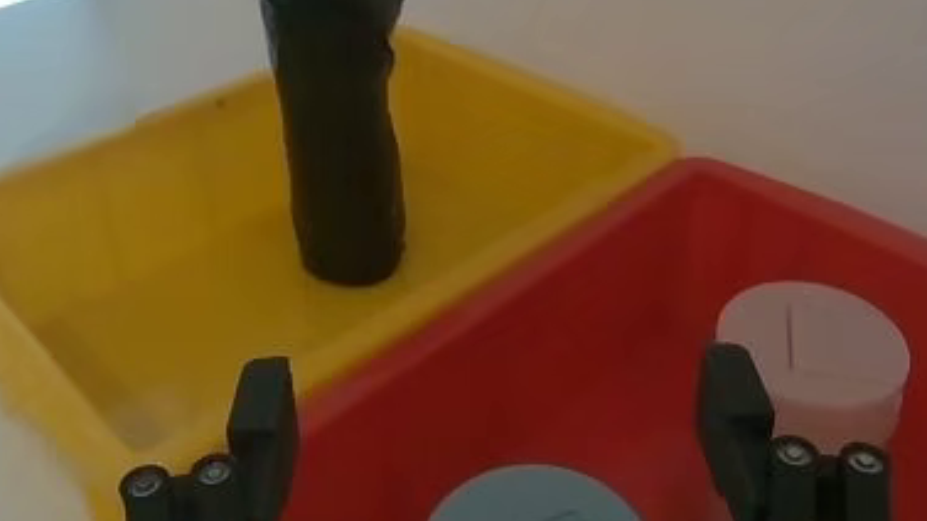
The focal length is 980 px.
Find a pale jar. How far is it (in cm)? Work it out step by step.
Position in the image: (807, 355)
Edges: (722, 321), (902, 399)
Size in the image = √((902 - 722)² + (399 - 321)²) = 196 px
Physical size ≈ 4.9 cm
Distance from the camera = focal length · physical size / size in the image = 980 · 4.9 / 196 = 24.5 cm
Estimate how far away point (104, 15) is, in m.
0.687
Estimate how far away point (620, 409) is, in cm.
35.0
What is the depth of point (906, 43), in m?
0.369
